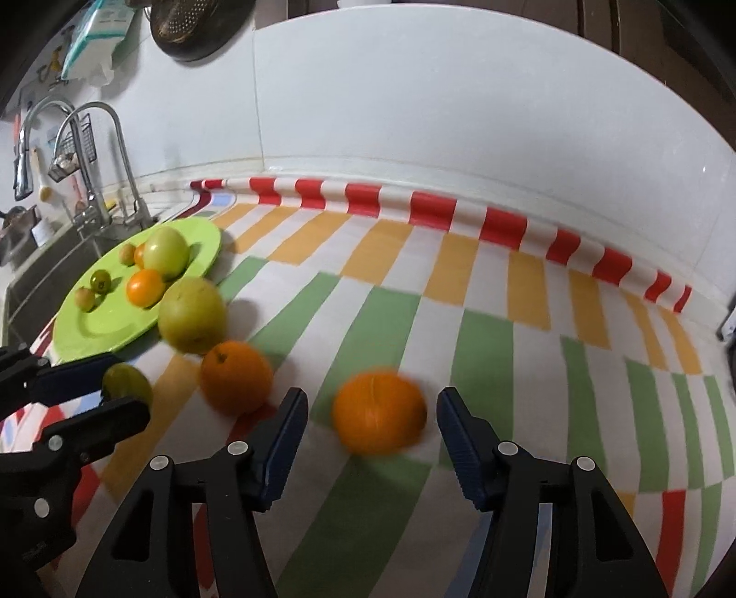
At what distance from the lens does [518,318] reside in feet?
0.628

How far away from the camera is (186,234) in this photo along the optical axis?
263 millimetres

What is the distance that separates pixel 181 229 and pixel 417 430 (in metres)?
0.328

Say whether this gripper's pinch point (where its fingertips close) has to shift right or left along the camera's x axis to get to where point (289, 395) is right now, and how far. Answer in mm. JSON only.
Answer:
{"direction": "left", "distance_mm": 33}

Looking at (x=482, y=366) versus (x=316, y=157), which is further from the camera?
(x=316, y=157)

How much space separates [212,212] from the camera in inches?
13.15

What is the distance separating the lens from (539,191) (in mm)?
230

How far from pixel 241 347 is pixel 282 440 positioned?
0.066 metres

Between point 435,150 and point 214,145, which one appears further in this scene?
point 214,145

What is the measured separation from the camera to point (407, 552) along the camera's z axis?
90 millimetres

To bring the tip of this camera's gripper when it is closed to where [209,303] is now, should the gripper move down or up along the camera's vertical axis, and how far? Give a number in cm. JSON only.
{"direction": "up", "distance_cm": 4.4}

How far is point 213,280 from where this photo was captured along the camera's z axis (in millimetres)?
220

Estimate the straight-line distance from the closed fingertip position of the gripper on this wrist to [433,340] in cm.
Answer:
6.4

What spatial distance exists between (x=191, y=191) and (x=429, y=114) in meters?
0.385

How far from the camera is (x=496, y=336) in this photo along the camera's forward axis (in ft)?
0.588

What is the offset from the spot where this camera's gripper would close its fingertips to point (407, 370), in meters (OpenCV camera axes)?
(0.019, -0.005, 0.032)

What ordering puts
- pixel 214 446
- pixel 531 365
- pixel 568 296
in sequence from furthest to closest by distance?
pixel 568 296 → pixel 531 365 → pixel 214 446

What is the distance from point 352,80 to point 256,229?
0.634ft

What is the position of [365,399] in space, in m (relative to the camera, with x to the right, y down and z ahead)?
(-0.002, 0.034, 0.112)

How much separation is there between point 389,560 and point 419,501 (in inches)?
1.27

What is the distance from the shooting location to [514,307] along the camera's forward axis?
7.87 inches

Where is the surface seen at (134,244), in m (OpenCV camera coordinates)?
(-0.298, -0.091, 0.255)

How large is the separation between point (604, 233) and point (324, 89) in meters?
0.337

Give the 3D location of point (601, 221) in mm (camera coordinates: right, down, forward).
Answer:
(243, -101, 215)

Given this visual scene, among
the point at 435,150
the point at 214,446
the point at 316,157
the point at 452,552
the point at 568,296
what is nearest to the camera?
the point at 452,552

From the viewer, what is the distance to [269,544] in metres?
0.090

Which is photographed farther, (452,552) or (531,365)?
(531,365)
